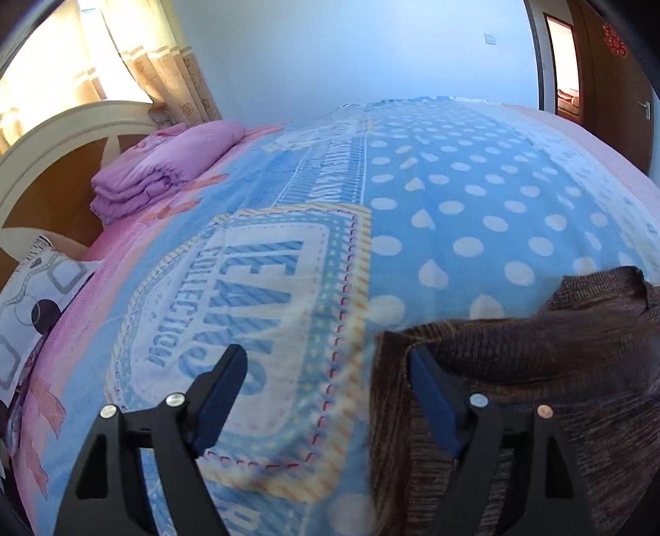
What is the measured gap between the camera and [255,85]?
157.5cm

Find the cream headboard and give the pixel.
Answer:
[59,135]

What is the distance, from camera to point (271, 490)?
4.15 inches

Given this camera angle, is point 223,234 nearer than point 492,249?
No

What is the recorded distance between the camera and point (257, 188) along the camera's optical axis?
0.417 metres

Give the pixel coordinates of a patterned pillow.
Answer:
[34,297]

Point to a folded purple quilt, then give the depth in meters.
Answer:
(163, 163), 0.561 meters

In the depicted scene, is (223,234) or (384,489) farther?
(223,234)

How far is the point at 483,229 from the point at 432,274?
0.091 meters

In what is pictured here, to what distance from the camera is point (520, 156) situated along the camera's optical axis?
333 mm

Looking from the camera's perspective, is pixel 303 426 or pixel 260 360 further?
pixel 260 360

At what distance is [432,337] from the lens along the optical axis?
150 millimetres

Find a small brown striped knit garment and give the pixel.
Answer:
(540, 364)

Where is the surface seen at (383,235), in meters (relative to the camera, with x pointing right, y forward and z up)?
(0.053, 0.250, 0.032)

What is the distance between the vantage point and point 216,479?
112 mm

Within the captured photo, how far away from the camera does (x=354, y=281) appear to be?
0.703 ft

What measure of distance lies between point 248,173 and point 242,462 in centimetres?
50.4

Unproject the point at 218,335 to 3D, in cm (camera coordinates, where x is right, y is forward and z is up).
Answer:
(-9.9, 20.5, -5.9)

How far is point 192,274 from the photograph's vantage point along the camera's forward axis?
0.919 ft

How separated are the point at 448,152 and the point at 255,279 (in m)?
0.377

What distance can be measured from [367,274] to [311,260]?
0.057m
